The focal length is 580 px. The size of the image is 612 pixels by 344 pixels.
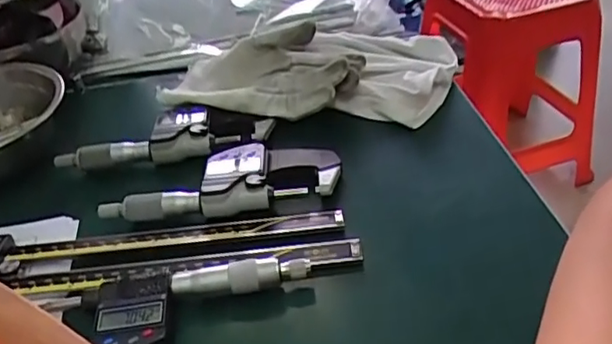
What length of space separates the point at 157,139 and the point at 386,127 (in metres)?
0.17

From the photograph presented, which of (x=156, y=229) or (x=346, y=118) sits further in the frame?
(x=346, y=118)

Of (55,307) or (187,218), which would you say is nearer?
(55,307)

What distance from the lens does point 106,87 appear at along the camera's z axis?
53.7 centimetres

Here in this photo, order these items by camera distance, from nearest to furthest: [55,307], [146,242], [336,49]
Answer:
[55,307]
[146,242]
[336,49]

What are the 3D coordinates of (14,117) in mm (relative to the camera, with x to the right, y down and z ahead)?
(-226, -42, 451)

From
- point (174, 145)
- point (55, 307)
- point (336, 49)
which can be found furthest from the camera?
point (336, 49)

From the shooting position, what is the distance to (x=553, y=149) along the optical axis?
131.9 cm

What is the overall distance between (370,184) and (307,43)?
13.7 centimetres

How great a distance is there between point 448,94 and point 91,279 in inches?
11.61

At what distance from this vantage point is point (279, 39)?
1.510 feet

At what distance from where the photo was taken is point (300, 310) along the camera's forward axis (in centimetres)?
33.4

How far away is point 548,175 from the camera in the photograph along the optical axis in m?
1.47

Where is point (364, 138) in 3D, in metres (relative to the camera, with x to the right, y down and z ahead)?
(0.043, -0.024, 0.428)

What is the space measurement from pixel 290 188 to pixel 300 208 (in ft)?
0.05

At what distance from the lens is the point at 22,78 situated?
444 mm

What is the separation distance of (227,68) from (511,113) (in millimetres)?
1047

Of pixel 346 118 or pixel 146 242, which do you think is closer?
pixel 146 242

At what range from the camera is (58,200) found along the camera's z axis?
425mm

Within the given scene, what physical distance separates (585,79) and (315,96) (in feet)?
3.69

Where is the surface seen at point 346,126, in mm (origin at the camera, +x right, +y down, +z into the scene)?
(30, -34, 439)

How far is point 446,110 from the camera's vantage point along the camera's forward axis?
451 mm

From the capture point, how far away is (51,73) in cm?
46.2
